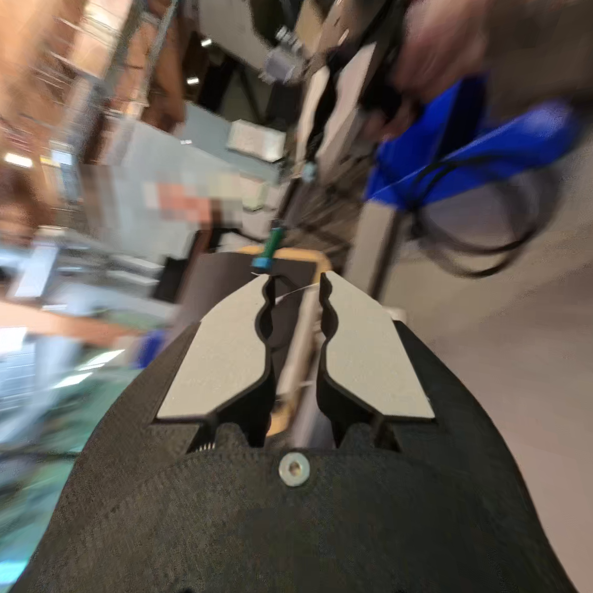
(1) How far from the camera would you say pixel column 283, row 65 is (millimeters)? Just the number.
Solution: 2891
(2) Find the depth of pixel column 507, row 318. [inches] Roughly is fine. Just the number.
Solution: 12
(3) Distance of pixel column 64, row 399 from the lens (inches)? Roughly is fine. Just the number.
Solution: 150
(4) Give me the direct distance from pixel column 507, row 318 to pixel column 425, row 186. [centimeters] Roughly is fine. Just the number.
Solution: 26
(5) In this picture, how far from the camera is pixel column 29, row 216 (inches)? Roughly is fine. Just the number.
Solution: 121
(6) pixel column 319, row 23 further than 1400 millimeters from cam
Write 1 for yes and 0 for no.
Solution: 1
